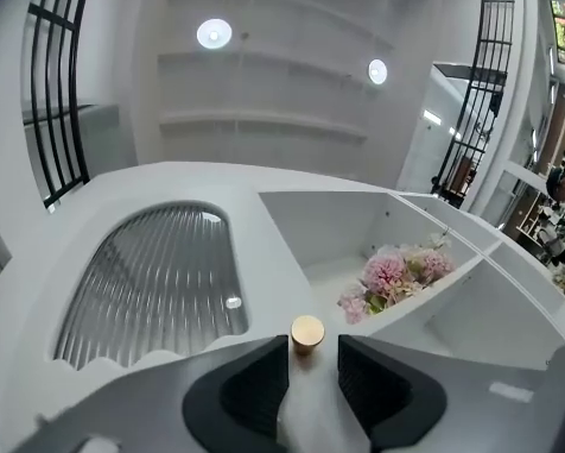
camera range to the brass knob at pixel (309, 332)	3.7 inches
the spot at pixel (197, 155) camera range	143.2 inches
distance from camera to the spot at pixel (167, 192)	12.2 inches
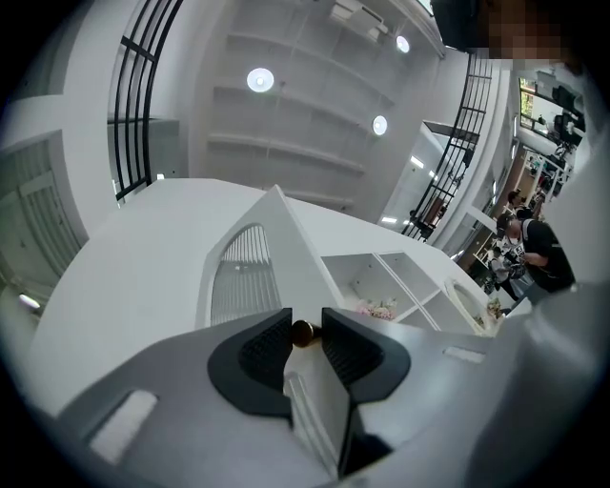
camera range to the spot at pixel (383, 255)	26.8 inches
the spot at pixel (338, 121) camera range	127.5 inches
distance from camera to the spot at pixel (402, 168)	156.8 inches
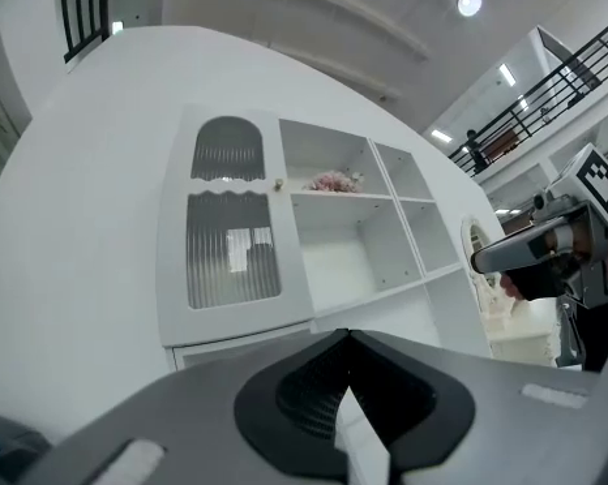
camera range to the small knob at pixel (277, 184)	18.8 inches
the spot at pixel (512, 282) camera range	5.6 inches
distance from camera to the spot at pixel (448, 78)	113.4 inches
